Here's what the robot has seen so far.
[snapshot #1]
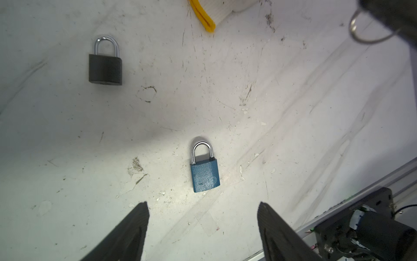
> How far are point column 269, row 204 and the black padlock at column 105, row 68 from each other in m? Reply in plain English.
The distance is about 0.290 m.
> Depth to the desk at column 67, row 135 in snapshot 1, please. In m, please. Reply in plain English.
I'd say 0.167 m.
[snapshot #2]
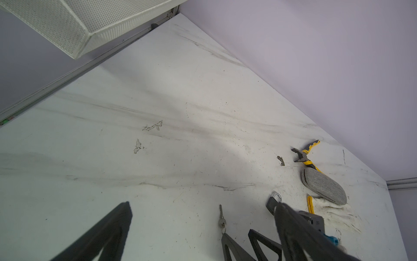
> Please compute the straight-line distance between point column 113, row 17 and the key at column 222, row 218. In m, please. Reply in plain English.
roughly 0.347 m
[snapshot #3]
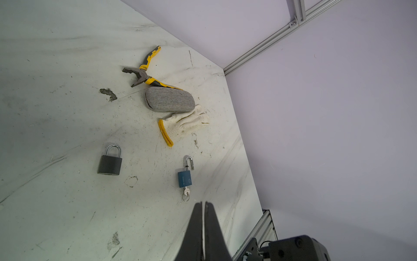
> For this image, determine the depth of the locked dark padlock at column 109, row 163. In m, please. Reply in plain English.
0.253 m from the camera.
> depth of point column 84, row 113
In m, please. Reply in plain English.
It's 0.256 m away.
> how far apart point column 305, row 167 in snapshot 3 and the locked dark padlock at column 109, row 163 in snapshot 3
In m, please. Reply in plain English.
Approximately 0.704 m.
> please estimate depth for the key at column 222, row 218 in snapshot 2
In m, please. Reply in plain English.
Somewhere near 0.304 m.
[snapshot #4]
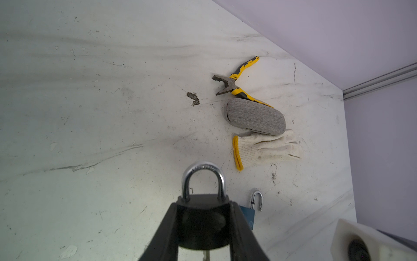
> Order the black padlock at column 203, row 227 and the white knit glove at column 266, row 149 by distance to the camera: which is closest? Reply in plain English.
The nearer one is the black padlock.
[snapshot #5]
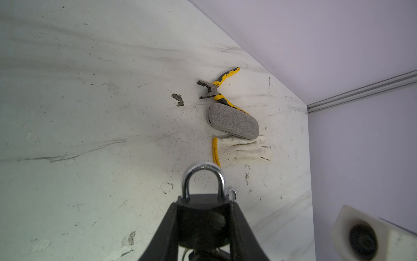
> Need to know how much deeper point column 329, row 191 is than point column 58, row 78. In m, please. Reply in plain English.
Depth difference is 0.333 m.
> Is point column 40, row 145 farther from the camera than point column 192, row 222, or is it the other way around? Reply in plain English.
I'd go with point column 40, row 145.
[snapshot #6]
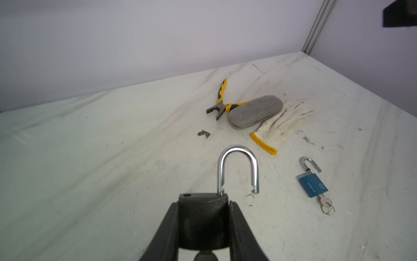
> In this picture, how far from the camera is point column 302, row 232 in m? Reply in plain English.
Approximately 0.241 m.
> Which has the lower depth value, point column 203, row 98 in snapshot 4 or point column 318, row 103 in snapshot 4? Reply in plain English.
Should be point column 203, row 98 in snapshot 4.
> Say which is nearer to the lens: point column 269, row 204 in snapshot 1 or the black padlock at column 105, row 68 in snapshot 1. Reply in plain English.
the black padlock at column 105, row 68 in snapshot 1
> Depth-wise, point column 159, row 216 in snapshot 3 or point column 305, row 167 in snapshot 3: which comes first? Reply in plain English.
point column 159, row 216 in snapshot 3
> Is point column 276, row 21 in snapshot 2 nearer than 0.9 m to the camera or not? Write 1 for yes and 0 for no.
1
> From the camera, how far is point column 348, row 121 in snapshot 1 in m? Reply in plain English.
That's 0.280 m.
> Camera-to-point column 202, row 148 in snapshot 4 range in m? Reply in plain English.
0.289 m.
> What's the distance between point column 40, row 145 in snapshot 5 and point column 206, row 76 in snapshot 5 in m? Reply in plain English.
Looks like 0.324 m.
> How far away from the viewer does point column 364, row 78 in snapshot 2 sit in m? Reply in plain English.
Maybe 0.469 m.
